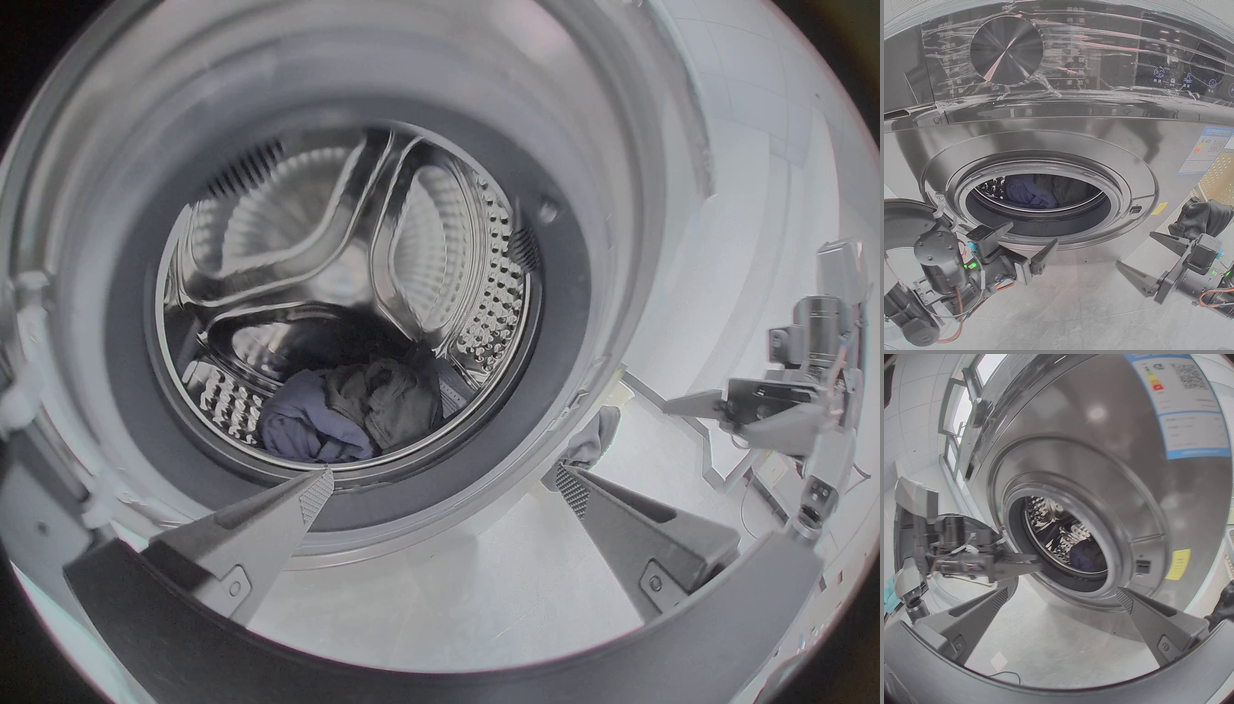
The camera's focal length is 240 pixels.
If I'm looking through this camera, how far away is the point at (x=433, y=448)?
A: 0.533 m
B: 0.275 m
C: 1.032 m
B
What's the distance between the point at (x=320, y=404) and the point at (x=550, y=293)?
A: 0.118 m
B: 0.176 m
C: 0.264 m
D: 0.079 m
C
Depth to the point at (x=550, y=293), please.
A: 0.090 m
B: 0.172 m
B
The point at (x=345, y=332) is further than the point at (x=486, y=454) by how much?
A: 0.045 m
B: 0.224 m
C: 0.132 m
D: 0.077 m
C
Distance from the point at (x=431, y=558) to the point at (x=596, y=423)?
A: 0.095 m
B: 0.437 m
C: 0.939 m
D: 0.203 m
B
What's the camera's distance to the point at (x=431, y=558)?
A: 0.105 m
B: 0.162 m
C: 0.382 m
D: 0.249 m
C
Which is nearer to us in this shot, the point at (x=320, y=404) or the point at (x=596, y=423)?
A: the point at (x=320, y=404)
B: the point at (x=596, y=423)
A
How far is the point at (x=433, y=448) from the point at (x=486, y=454)?
A: 0.066 m
B: 0.037 m
C: 0.116 m
A
